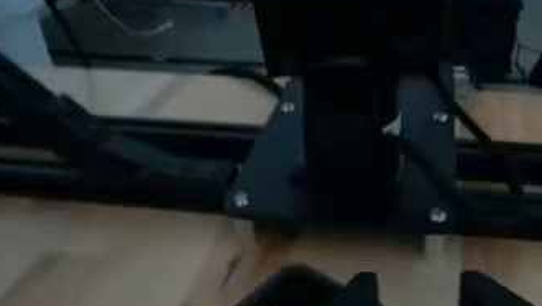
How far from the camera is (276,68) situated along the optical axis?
267mm

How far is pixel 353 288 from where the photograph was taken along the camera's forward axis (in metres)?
0.091

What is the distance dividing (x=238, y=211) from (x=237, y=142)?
0.268ft

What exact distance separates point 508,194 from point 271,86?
9.05 inches

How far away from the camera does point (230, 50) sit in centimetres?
261.0

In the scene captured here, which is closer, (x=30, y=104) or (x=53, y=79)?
(x=30, y=104)

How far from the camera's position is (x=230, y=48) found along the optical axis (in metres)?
2.630

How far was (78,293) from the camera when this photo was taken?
28.5 centimetres

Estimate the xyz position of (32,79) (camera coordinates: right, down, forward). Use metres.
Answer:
(-0.130, -0.039, 0.328)

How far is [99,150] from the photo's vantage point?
1.074 feet

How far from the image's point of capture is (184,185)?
1.064 ft

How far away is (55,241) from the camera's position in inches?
12.69

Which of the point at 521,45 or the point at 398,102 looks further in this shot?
the point at 521,45

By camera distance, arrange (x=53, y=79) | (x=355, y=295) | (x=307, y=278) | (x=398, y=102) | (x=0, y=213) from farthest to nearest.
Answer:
1. (x=53, y=79)
2. (x=0, y=213)
3. (x=398, y=102)
4. (x=307, y=278)
5. (x=355, y=295)

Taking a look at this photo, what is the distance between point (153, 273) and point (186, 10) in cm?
299.8

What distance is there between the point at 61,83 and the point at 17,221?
0.193 meters

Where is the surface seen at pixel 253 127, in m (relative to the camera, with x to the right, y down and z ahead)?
(-0.010, -0.017, 0.373)

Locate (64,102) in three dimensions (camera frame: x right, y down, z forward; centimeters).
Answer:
(-11.3, -2.7, 32.7)

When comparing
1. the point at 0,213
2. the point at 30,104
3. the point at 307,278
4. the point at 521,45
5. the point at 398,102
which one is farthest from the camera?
the point at 521,45

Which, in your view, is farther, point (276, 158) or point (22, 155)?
point (22, 155)

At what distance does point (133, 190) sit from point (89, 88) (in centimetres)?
18.5

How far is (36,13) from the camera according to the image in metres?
1.936

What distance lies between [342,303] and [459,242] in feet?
0.715
